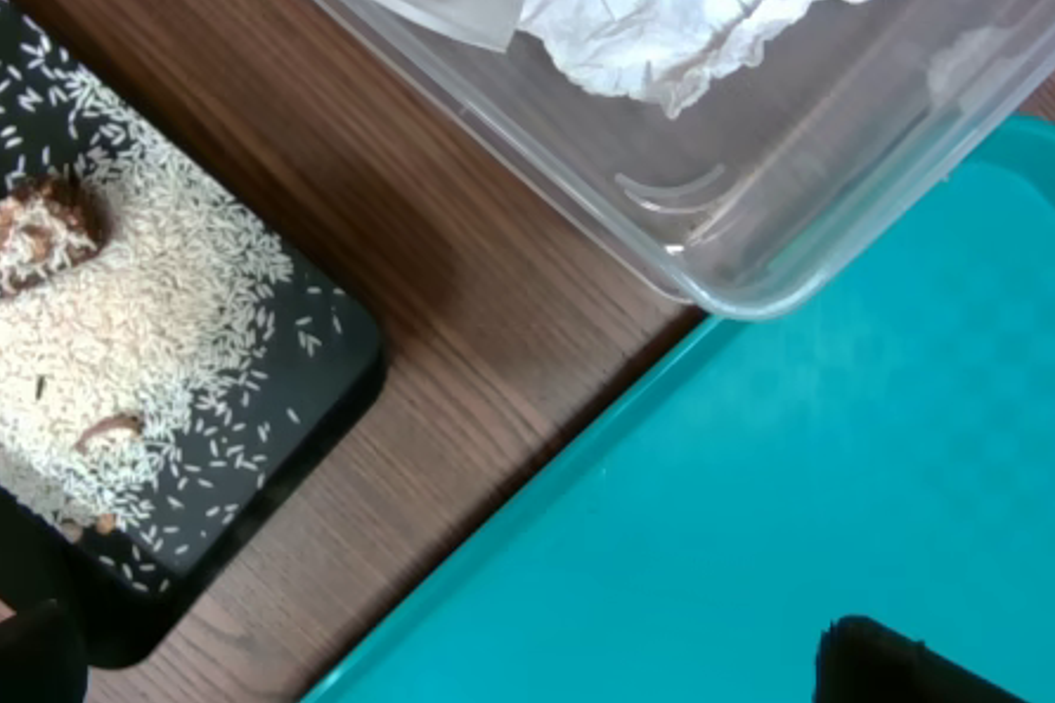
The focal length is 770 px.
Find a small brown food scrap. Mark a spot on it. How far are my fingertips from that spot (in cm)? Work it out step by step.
Where the fingertips would meet: pixel (445, 646), depth ≈ 9.5 cm
Small brown food scrap: pixel (17, 240), depth ≈ 28.4 cm
Forward = object depth - fingertip depth = 28.4 - 9.5 = 18.9 cm
Right of the fingertips ≈ -16.1 cm
Down from the fingertips ≈ -8.4 cm
Distance = √(forward² + right² + down²) = √(18.9² + (-16.1)² + (-8.4)²) = 26.2 cm
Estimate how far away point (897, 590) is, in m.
0.312
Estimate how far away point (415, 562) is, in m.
0.328
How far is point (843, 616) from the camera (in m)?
0.316
